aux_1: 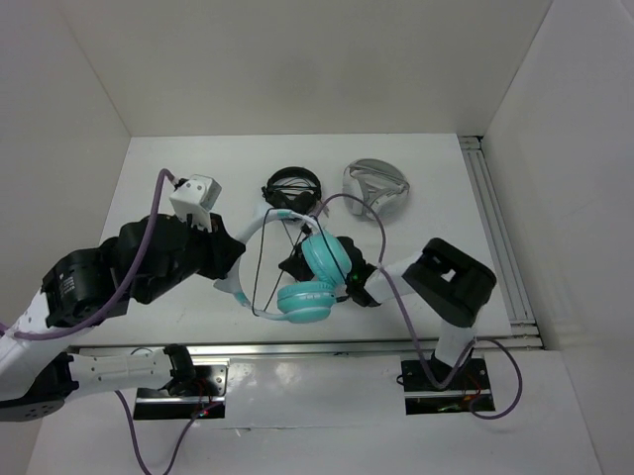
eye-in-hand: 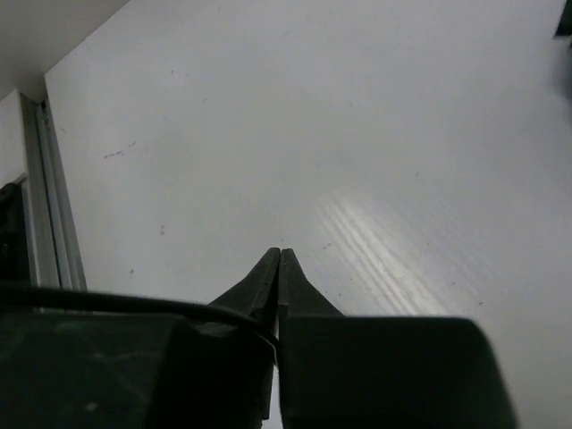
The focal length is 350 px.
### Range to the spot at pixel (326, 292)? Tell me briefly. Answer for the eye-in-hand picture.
Close to 21.0 centimeters.

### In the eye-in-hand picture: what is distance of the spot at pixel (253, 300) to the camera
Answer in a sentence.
It's roughly 8.9 centimeters from the lens.

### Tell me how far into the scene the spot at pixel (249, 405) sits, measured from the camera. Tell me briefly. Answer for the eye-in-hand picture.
Around 6.7 centimeters.

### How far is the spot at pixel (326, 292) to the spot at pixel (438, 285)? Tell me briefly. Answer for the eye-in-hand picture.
Approximately 6.3 centimeters.

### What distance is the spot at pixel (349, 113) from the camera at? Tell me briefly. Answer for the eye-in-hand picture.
Roughly 25.9 centimeters from the viewpoint.

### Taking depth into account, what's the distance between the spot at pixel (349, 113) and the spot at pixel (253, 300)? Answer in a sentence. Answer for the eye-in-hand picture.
The distance is about 20.1 centimeters.

